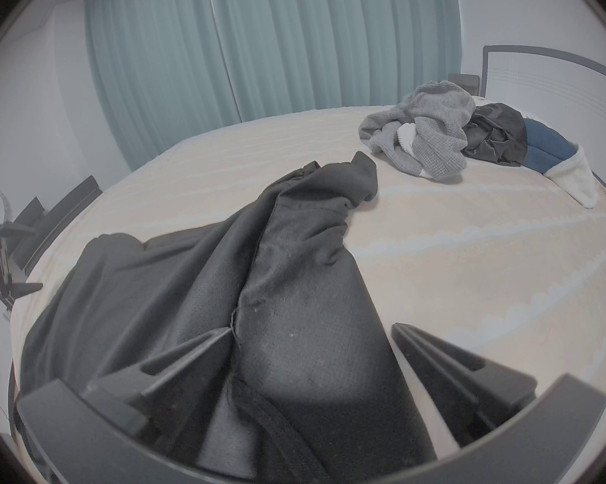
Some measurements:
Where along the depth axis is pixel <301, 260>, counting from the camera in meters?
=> 0.118
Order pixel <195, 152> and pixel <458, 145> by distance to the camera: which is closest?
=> pixel <458, 145>
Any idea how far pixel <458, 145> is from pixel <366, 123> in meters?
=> 0.187
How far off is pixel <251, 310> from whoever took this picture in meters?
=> 0.100
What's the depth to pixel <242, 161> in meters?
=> 0.329
